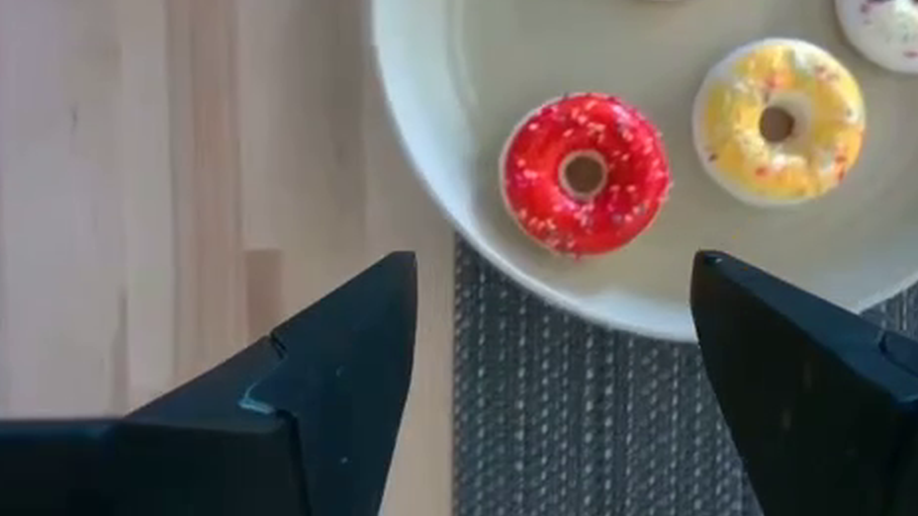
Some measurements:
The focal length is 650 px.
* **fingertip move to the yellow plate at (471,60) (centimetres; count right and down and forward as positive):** [-2.1, -1.9, 11.1]
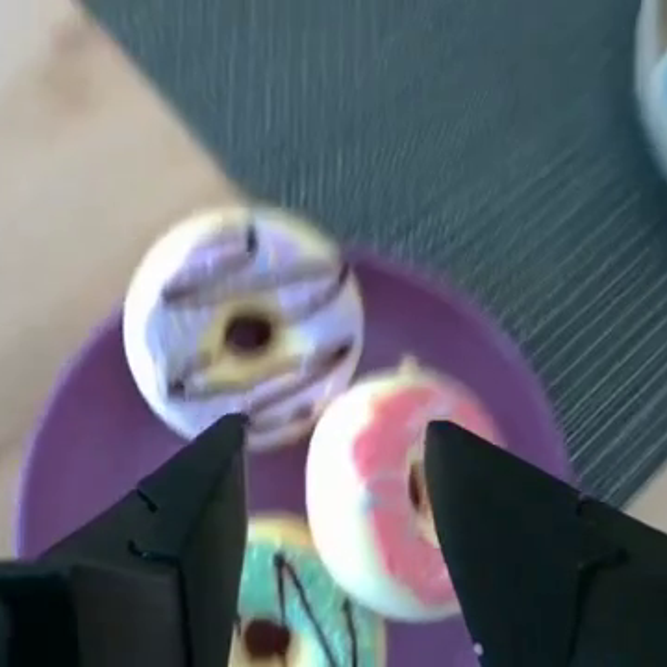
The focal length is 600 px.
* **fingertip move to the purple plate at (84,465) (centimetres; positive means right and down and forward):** [-8.2, 5.7, 8.3]
